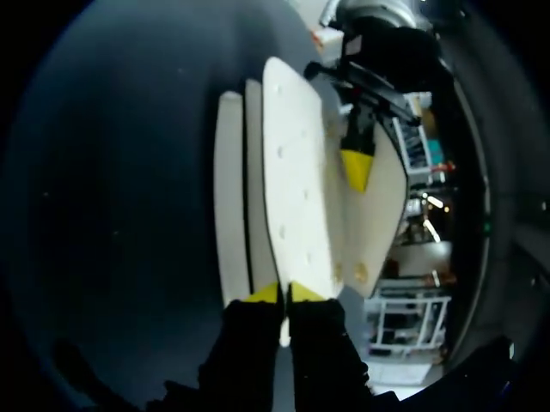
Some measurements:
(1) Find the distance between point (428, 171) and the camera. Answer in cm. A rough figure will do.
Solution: 199 cm.
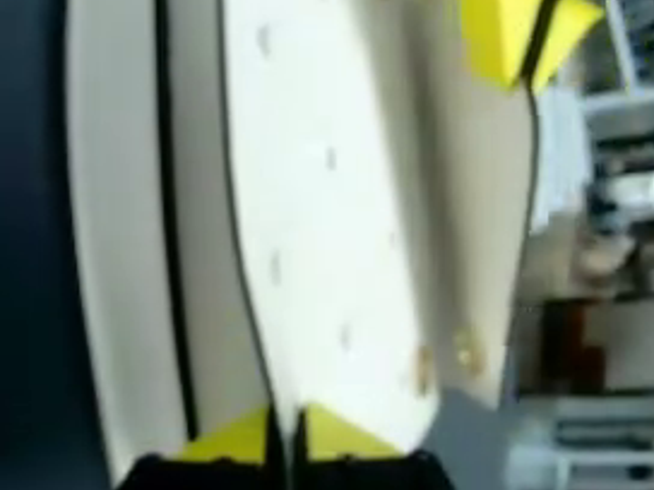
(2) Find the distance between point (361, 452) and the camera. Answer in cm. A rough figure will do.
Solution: 9 cm.
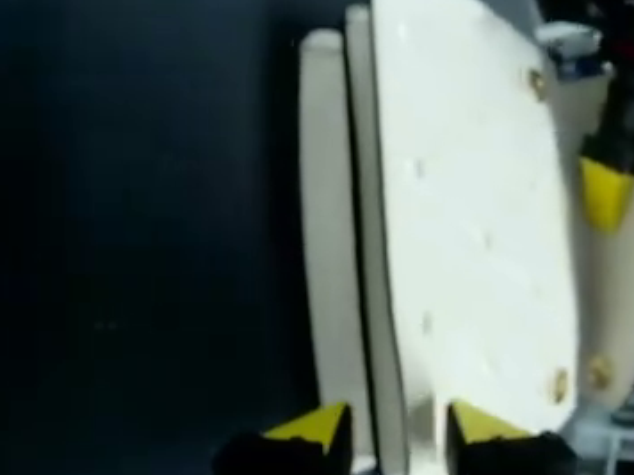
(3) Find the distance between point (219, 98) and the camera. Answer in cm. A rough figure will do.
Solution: 13 cm.
